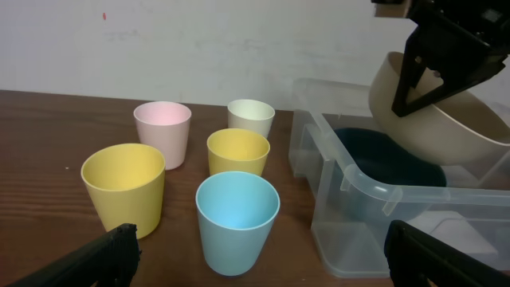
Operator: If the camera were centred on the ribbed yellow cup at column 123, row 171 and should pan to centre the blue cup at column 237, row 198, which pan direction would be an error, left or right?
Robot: Left
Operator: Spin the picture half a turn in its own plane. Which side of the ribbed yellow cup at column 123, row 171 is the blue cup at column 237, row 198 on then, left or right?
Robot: Left
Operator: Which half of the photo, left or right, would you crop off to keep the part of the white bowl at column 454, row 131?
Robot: Left
